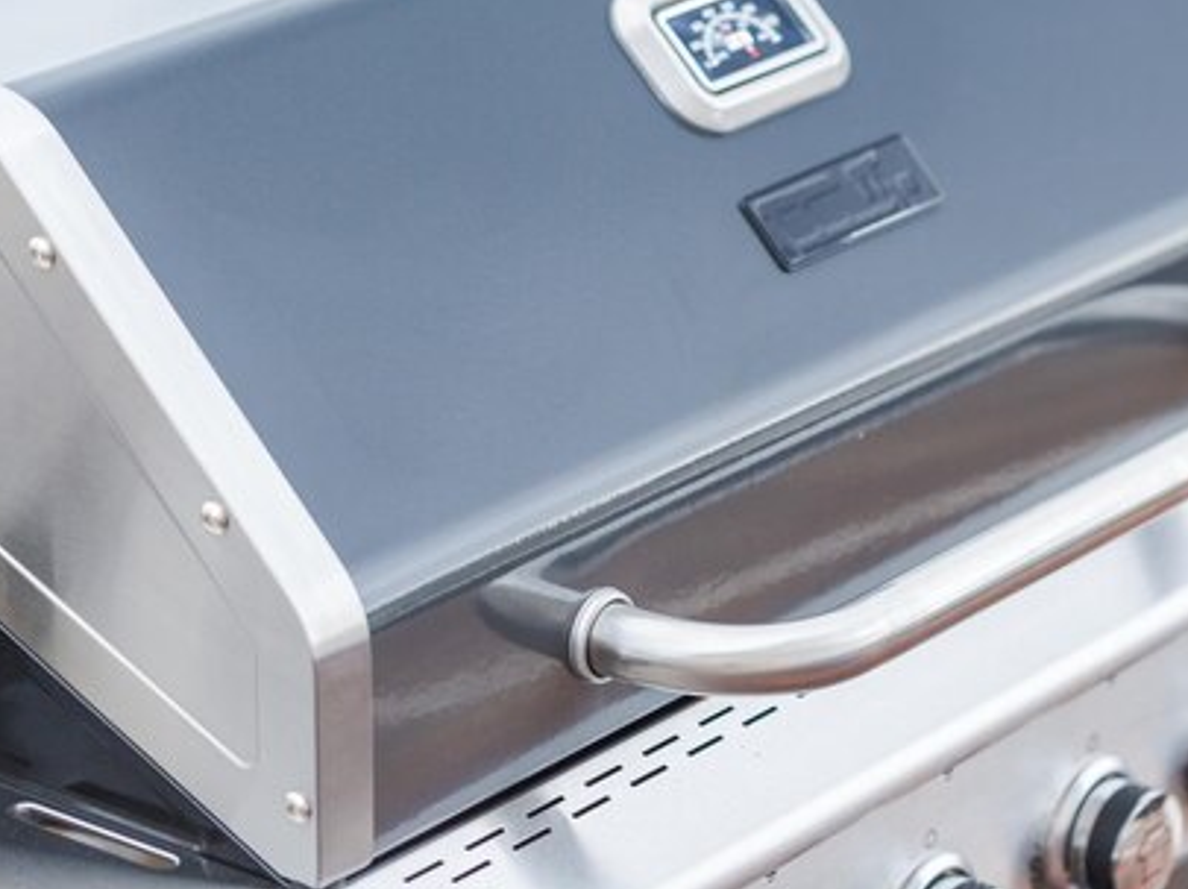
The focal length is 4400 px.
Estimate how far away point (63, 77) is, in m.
1.955
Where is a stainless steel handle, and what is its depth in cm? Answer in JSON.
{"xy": [995, 550], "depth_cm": 203.0}
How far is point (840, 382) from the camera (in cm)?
211.4
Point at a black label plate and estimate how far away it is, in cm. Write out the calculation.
Position in the image: (840, 203)
Edge pixels: (758, 233), (925, 171)
Span in the image = sqrt((925 - 758)**2 + (233 - 171)**2) = 178 px
Physical span ~ 8.8 cm
Depth = focal length * physical span / span in the image = 4400 * 8.8 / 178 = 217.5 cm
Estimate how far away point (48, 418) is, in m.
1.943
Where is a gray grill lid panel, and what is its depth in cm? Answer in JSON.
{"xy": [611, 239], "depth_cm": 208.4}
